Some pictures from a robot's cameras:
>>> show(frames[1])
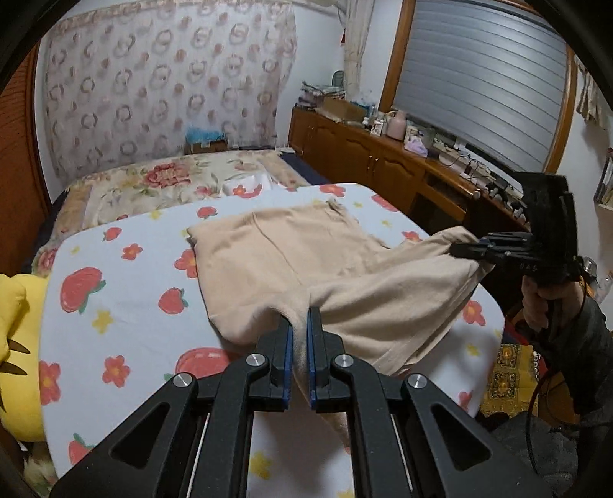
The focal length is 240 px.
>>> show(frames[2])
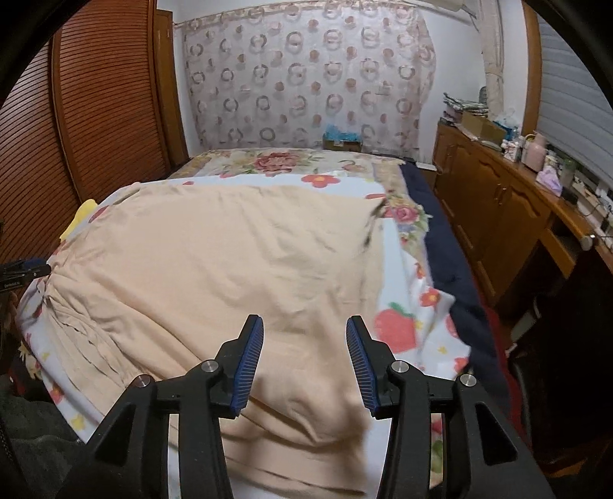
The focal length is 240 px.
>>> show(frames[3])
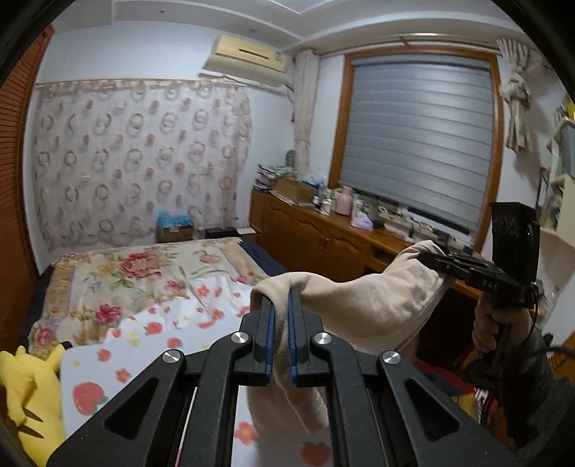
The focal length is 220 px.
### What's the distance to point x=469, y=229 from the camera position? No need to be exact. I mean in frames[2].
1.3 m

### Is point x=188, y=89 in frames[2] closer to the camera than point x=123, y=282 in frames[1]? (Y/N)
N

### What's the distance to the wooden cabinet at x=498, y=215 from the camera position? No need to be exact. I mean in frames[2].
1.0 m

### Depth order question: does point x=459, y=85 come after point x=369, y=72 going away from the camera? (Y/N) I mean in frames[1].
N

